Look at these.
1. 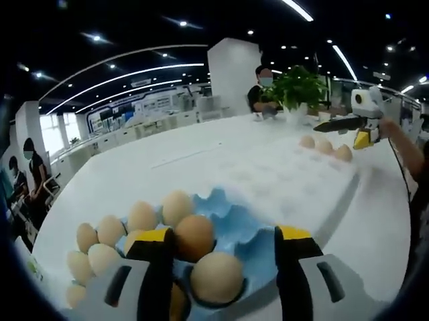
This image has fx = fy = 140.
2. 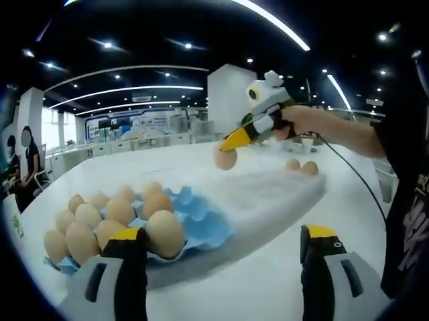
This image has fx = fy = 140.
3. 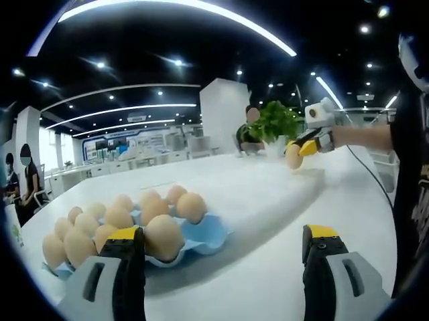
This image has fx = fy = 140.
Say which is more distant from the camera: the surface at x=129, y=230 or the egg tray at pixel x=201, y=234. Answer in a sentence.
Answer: It's the egg tray at pixel x=201, y=234.
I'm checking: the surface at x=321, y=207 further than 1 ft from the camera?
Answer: No
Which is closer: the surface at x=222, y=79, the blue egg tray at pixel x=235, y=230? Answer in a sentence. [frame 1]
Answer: I'd say the blue egg tray at pixel x=235, y=230.
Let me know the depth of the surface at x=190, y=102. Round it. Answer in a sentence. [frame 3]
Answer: I'd estimate 16 ft.
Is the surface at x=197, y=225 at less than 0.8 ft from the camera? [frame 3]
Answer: Yes
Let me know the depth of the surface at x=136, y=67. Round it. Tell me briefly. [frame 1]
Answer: 10 ft from the camera.
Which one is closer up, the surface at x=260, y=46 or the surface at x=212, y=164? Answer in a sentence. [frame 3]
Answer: It's the surface at x=212, y=164.
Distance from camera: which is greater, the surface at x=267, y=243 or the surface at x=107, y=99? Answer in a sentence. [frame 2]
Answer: It would be the surface at x=107, y=99.
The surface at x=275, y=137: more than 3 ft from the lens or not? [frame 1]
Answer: No
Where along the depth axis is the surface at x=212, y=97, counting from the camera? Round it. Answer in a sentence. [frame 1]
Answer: The depth is 9 ft.
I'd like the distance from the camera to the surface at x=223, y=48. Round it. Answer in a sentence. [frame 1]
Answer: The camera is 9 ft from the surface at x=223, y=48.
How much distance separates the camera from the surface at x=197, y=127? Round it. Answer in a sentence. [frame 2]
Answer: It's 10 ft away.
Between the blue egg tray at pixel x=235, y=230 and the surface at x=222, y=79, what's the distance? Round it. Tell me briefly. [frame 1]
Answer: roughly 12 ft
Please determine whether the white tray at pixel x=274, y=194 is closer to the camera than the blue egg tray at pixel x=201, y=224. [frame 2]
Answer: No
